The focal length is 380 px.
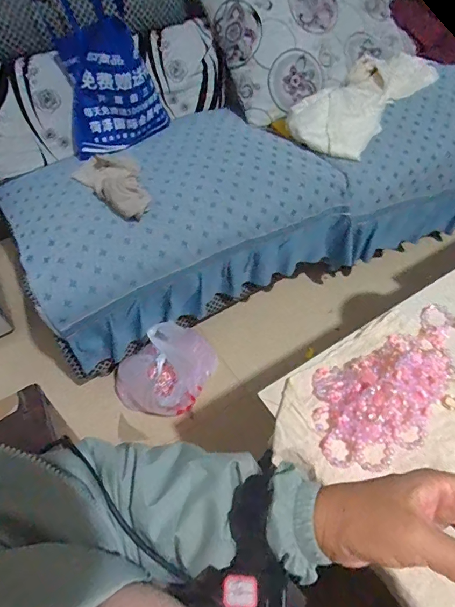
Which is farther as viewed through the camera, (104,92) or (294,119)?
(294,119)

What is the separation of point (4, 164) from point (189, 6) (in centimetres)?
83.2

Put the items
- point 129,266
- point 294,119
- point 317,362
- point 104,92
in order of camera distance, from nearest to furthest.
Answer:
point 317,362
point 129,266
point 104,92
point 294,119

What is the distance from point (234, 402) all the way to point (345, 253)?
0.585 m

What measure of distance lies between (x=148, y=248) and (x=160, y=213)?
0.097 m

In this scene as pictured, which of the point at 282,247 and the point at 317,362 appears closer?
the point at 317,362

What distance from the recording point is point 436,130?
47.47 inches

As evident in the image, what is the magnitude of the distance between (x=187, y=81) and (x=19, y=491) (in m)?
1.382

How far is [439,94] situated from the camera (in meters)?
1.257

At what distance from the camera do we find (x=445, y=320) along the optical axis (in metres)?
0.612

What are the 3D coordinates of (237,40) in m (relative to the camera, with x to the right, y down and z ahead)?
(0.032, -0.856, 1.241)

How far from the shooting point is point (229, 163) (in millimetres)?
1083

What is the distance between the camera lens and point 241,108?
1.345 meters

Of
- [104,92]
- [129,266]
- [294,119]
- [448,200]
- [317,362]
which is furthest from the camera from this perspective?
[448,200]

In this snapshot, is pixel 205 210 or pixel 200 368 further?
pixel 200 368

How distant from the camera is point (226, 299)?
120.6 centimetres

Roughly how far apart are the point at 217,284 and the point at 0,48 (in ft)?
2.892

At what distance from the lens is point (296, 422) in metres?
0.522

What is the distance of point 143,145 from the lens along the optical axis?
1.149 metres

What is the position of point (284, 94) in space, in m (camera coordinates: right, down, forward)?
(0.192, -0.701, 1.280)

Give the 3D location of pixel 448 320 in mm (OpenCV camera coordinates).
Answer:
(355, 28, 612)

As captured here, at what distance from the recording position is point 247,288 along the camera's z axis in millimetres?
1212

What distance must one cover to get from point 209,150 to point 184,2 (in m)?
0.621
